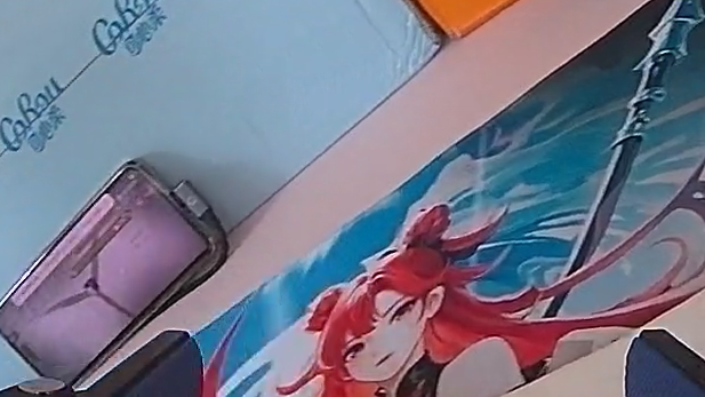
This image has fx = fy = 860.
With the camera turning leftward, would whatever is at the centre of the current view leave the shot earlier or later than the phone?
Earlier.

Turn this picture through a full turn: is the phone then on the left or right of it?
Left.

